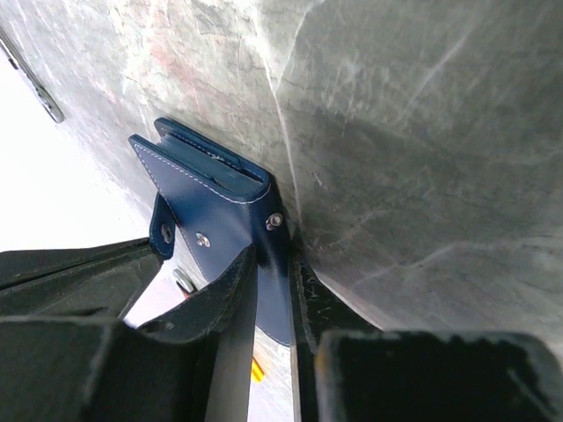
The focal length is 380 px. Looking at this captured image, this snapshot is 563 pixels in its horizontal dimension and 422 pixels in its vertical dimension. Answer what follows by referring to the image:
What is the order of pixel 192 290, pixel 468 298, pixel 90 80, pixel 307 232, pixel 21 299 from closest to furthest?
pixel 468 298 < pixel 307 232 < pixel 21 299 < pixel 90 80 < pixel 192 290

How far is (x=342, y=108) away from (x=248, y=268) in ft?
0.199

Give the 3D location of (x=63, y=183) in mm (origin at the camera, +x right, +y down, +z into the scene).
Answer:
(-376, -48, 663)

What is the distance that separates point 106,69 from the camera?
0.637 ft

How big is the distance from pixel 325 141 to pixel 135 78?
0.115 metres

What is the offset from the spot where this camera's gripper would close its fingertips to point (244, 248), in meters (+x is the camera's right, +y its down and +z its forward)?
(-0.012, -0.004, 0.000)

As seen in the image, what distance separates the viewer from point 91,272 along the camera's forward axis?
16.6 centimetres

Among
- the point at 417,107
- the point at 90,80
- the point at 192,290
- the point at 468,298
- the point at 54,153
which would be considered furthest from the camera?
the point at 54,153

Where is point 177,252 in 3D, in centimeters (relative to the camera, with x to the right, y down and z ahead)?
(-11.1, 4.5, 40.8)

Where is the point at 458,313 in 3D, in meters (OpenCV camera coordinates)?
(0.045, 0.026, 0.094)

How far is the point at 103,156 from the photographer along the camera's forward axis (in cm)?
38.4

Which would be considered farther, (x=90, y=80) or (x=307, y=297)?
(x=90, y=80)

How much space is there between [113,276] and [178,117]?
0.249 feet

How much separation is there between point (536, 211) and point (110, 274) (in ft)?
0.528

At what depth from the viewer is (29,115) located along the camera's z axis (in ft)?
1.869

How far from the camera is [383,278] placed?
0.112 meters

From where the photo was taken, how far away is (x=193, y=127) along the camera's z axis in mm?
152

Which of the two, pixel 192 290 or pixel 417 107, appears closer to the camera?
pixel 417 107

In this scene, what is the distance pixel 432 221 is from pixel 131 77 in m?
0.147

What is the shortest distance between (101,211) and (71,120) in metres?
0.388

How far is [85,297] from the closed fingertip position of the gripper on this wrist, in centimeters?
8.8

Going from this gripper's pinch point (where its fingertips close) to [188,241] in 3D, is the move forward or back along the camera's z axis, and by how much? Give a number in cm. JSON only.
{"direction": "forward", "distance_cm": 5.5}

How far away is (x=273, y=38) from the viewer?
0.084 m

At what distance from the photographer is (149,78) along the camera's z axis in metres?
0.155

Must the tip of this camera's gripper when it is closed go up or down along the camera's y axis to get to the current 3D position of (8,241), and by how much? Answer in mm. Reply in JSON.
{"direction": "down", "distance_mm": 33}

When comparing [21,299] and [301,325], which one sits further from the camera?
[21,299]

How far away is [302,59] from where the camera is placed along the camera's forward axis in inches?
3.19
